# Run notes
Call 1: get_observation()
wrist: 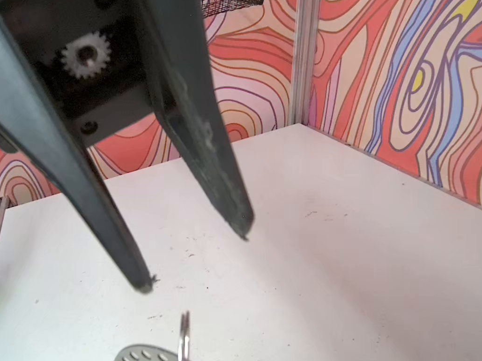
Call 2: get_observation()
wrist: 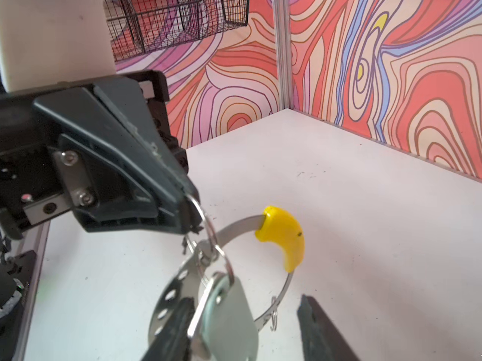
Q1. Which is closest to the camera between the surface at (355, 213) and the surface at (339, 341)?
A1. The surface at (339, 341).

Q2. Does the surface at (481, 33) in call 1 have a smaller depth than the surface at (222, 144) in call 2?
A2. Yes.

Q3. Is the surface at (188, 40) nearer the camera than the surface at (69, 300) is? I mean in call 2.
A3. No.

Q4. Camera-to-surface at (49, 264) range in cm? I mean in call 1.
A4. 42.3cm.

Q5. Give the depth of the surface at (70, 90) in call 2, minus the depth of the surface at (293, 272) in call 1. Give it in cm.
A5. -31.0cm.

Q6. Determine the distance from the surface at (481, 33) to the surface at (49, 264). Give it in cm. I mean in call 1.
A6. 69.7cm.

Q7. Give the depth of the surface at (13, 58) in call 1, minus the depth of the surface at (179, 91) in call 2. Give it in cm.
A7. -61.8cm.

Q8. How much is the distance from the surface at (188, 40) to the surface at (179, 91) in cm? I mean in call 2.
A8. 13.1cm.

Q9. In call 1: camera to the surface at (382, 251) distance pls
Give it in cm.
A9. 45.7cm.

